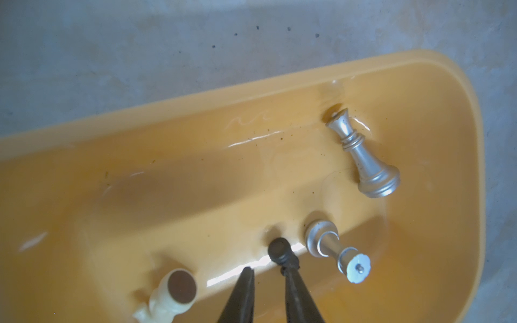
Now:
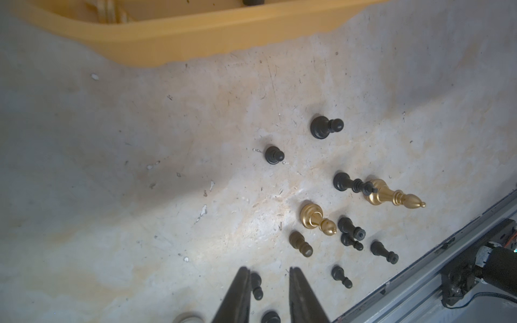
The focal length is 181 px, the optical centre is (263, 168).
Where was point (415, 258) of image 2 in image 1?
out of view
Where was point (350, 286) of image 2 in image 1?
out of view
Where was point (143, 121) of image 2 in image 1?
out of view
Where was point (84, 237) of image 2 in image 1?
out of view
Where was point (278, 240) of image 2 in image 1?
out of view
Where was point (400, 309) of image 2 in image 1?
out of view
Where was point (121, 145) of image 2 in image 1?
out of view
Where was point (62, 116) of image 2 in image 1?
out of view
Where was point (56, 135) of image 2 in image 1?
out of view
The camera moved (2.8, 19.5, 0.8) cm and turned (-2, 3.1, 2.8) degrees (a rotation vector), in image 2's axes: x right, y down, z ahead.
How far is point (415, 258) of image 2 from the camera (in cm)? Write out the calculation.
Match in image 1: out of view, so can't triangulate
Depth by eye ~ 26.6 cm
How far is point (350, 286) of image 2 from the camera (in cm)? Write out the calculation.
Match in image 1: out of view, so can't triangulate
Depth by eye ~ 19.7 cm
